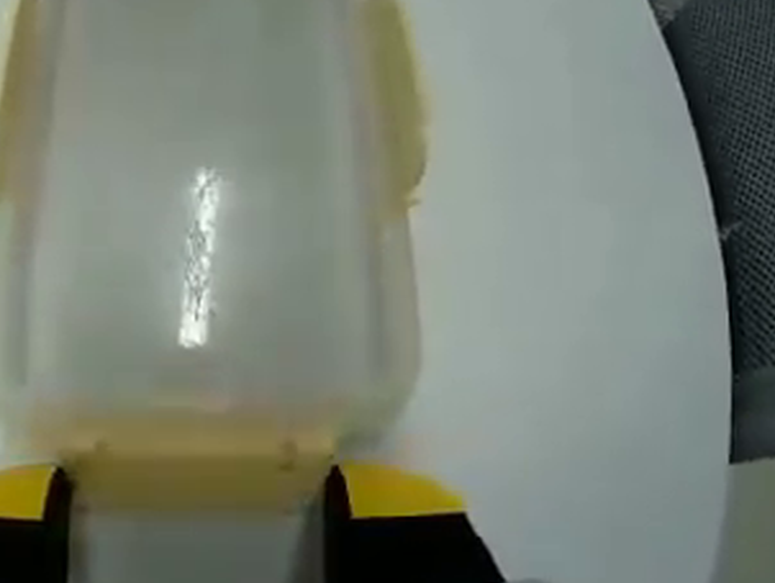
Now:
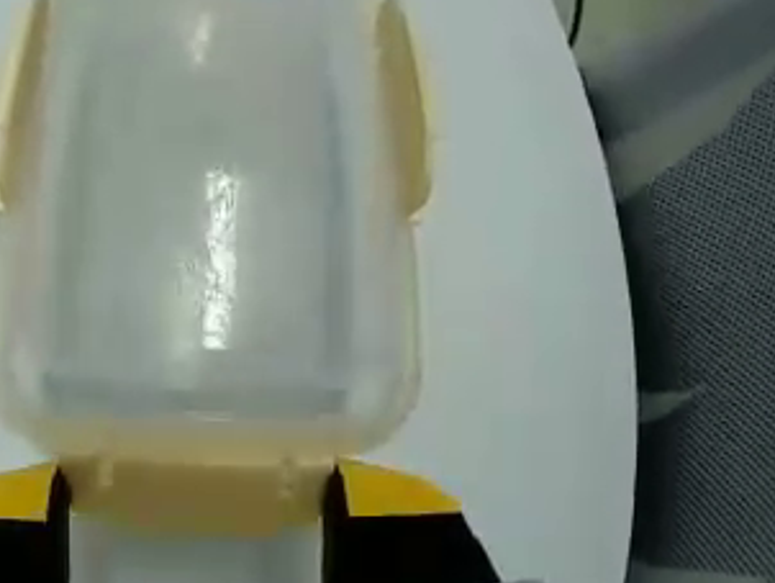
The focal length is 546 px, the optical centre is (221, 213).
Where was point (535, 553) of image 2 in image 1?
[565, 17]
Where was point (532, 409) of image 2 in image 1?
out of view
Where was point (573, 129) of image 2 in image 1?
out of view
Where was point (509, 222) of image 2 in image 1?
out of view
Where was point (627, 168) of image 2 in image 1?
out of view
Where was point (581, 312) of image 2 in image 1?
out of view
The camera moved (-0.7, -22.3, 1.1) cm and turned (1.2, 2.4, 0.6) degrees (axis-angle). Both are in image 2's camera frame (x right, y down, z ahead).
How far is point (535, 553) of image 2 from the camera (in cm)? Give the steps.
Same point in image 1: (565, 17)
Lens distortion: too large to triangulate
Depth ≈ 17.2 cm
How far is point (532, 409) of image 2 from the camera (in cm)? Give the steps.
Same point in image 1: out of view, so can't triangulate
Depth ≈ 19.5 cm
